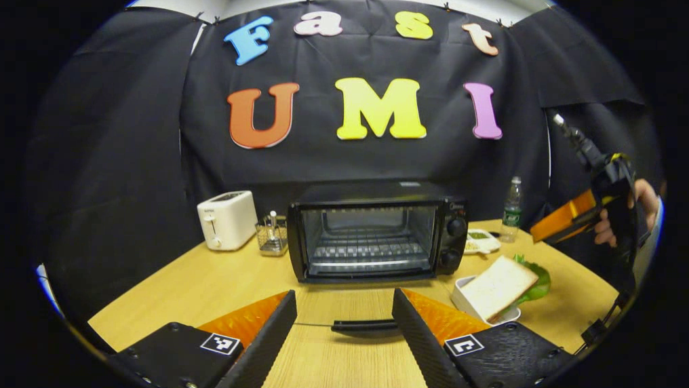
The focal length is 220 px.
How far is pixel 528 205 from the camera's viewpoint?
2.416 feet

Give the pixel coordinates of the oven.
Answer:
(376, 232)

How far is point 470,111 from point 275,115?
76.1 centimetres

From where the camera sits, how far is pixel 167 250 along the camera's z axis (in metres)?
0.62

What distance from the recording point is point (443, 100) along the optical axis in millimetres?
721

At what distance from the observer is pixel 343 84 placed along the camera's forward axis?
0.74 m

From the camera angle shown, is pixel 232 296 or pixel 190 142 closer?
pixel 232 296

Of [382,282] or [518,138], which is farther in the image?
[518,138]

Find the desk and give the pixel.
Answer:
(325,373)

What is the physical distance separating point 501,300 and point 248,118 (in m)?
0.97

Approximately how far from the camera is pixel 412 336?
3.53 inches

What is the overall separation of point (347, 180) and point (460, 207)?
19.10 inches

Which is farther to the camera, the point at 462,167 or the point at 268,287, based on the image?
the point at 462,167

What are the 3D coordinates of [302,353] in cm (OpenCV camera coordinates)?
(-5.9, 24.4, 21.3)

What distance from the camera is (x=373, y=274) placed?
1.229 feet

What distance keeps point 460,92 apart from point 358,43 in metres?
0.48

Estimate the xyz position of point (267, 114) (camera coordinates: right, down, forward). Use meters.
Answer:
(-0.298, -0.350, 0.753)

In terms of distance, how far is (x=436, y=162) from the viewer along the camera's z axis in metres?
0.74

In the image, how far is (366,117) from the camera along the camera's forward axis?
752 mm
